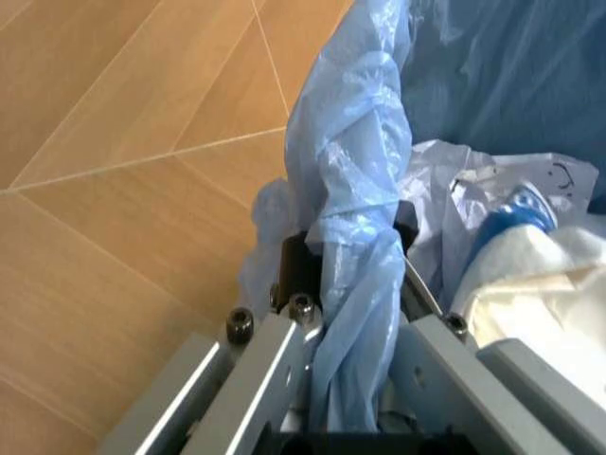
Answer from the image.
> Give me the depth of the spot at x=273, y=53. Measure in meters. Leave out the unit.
0.588
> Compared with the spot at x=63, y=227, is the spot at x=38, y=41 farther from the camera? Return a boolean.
true
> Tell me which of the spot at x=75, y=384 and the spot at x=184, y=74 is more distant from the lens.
spot at x=184, y=74
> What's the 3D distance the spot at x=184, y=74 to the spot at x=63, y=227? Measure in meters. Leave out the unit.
0.255
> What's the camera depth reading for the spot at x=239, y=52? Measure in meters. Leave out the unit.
0.568
